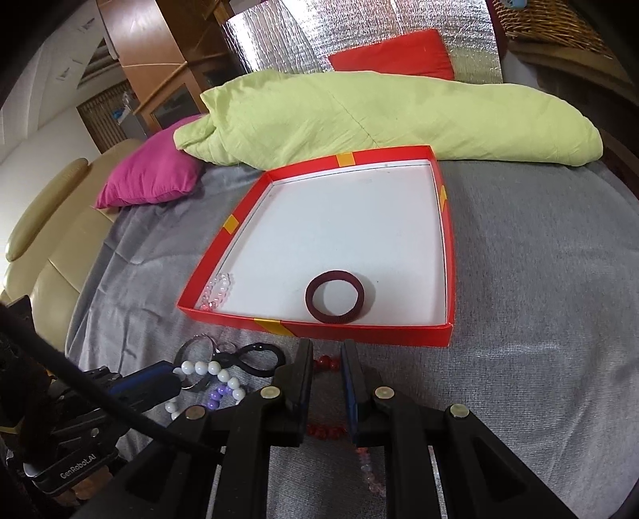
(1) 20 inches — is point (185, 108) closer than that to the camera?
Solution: No
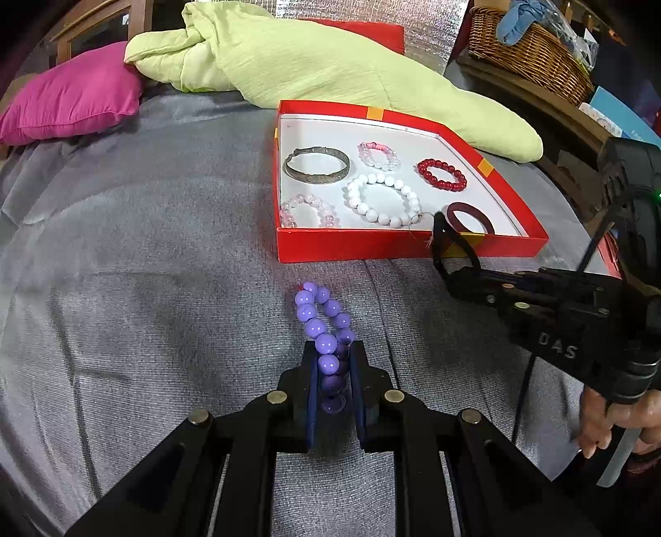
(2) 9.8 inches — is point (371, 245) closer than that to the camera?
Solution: Yes
